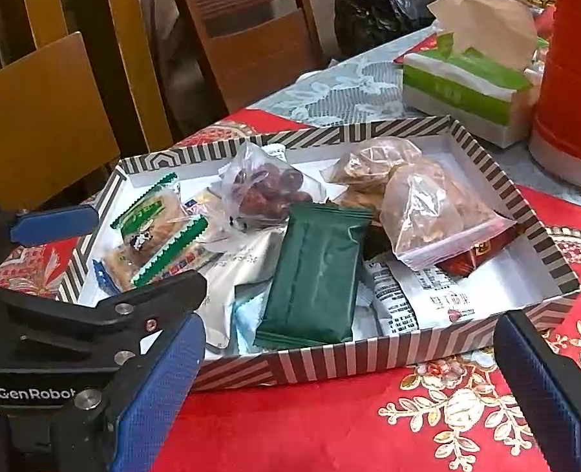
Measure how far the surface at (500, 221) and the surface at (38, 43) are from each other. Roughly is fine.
About 79 cm.
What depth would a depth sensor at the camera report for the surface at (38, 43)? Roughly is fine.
About 58 cm.
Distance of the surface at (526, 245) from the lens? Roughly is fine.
About 24 cm.
